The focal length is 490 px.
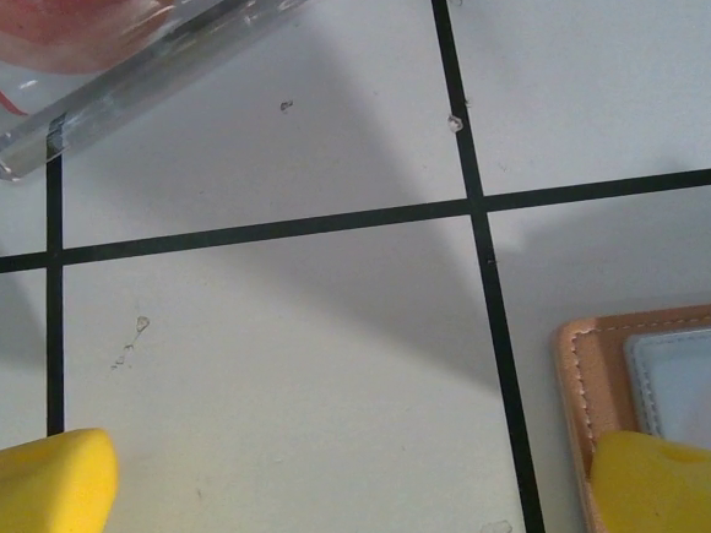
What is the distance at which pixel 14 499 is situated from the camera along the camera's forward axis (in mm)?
66

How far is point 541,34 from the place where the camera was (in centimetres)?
12.3

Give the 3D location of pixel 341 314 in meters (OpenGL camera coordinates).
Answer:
(-0.003, -0.011, -0.108)

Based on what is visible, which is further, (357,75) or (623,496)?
(357,75)

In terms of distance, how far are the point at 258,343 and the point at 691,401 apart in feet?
0.303

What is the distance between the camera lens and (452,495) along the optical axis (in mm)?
100

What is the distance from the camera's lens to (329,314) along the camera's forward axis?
108 millimetres

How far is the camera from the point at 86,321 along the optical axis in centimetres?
10.8

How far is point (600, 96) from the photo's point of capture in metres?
0.119

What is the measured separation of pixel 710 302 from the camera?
0.108 metres

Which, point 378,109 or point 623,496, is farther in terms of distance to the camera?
point 378,109

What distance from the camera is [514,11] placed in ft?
0.407

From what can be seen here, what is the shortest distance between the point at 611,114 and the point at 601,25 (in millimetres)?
25

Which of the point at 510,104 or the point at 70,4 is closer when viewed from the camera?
the point at 70,4

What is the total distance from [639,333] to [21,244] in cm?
14.2

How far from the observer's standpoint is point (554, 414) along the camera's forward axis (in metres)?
0.103

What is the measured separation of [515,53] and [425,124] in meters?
0.030

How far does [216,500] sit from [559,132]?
0.374ft

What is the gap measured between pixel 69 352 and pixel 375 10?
11.1cm

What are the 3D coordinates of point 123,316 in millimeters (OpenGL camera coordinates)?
(-53, -11, -109)

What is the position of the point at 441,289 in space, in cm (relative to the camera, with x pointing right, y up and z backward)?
(1.9, -0.5, -10.9)
